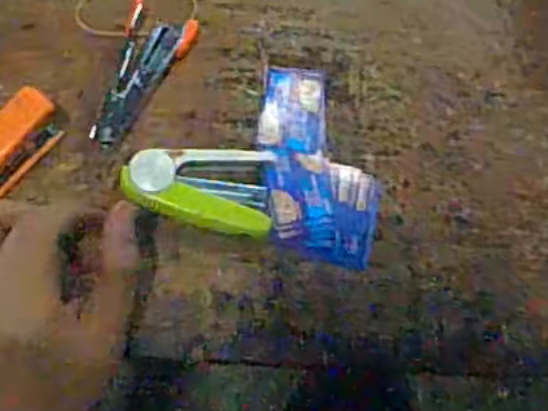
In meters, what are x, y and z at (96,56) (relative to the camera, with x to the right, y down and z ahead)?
(-0.112, -0.094, 0.475)

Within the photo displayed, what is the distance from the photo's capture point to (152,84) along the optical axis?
46.1 centimetres

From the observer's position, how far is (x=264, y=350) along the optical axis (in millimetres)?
444

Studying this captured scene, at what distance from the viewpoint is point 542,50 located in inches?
20.17

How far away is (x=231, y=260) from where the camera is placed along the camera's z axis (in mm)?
443

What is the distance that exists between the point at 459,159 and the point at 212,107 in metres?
0.16

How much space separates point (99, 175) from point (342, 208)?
146mm

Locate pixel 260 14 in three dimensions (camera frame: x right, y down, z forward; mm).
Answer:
(-9, -124, 496)

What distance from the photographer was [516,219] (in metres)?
0.48

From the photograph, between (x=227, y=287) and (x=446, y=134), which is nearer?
(x=227, y=287)

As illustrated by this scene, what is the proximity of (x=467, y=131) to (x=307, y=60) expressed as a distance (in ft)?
0.36

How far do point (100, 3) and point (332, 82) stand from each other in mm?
157

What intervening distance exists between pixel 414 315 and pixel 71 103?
24.1 centimetres

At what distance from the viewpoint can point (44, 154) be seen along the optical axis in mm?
445

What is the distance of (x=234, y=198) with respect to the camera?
44.5 cm

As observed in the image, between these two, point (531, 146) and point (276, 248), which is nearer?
point (276, 248)

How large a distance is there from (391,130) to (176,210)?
0.15 metres

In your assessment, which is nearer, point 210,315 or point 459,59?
point 210,315

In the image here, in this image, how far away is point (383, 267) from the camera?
457 millimetres

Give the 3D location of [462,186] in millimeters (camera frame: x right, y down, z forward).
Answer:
(114, -12, 480)

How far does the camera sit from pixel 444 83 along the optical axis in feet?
1.64
